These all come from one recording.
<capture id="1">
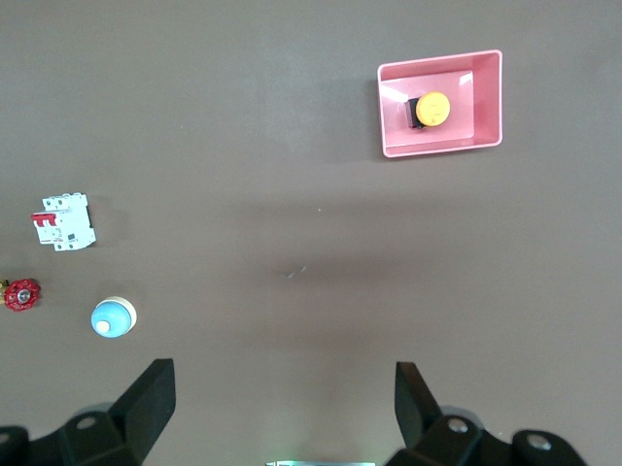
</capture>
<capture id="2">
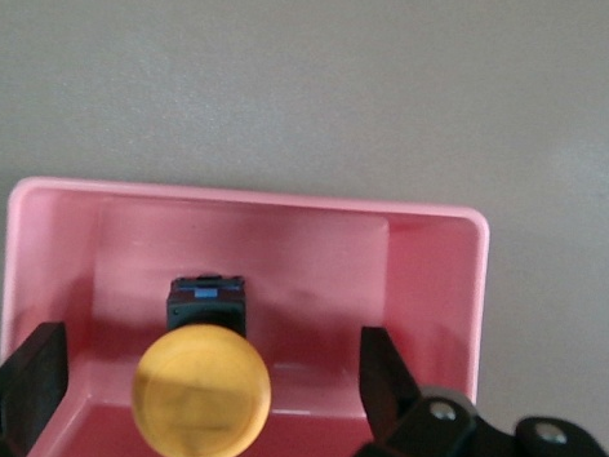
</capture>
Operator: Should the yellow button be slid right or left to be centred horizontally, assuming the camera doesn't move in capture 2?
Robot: Right.
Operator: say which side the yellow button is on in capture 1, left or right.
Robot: Right.
